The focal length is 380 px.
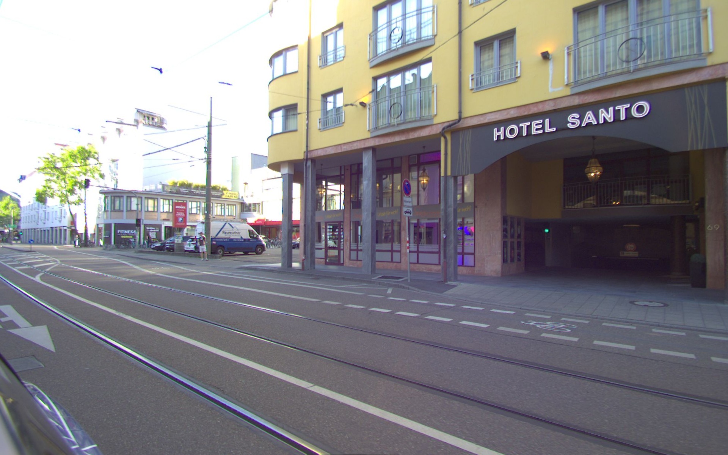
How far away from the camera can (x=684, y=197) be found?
13.9m

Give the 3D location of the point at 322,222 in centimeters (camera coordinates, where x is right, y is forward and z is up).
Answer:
(-203, 2143, 24)

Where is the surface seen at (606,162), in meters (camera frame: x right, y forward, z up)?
(10.37, 15.82, 2.60)

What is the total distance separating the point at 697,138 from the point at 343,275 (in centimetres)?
1115

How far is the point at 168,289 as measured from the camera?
10889 millimetres

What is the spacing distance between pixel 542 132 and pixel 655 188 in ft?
23.9

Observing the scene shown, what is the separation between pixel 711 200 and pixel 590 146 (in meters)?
4.57

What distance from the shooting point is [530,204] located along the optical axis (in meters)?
17.3

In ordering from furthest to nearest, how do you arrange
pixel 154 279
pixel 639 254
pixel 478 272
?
pixel 639 254 > pixel 478 272 > pixel 154 279

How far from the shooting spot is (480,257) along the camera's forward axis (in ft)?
48.5

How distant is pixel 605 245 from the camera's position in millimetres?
27384

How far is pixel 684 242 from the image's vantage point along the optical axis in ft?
47.0

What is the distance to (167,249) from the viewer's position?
33.6 meters

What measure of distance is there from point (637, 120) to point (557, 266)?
11414 mm

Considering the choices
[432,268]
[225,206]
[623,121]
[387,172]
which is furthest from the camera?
[225,206]

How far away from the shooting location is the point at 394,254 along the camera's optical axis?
57.2 ft

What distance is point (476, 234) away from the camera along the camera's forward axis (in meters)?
17.6

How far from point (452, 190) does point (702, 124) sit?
6262 mm

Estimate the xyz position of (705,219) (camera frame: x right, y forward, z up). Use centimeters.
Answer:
(1254, 1368, 23)

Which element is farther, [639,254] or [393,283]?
[639,254]

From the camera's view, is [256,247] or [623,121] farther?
[256,247]

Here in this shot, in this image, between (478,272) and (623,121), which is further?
(478,272)

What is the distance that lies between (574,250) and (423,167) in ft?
49.8
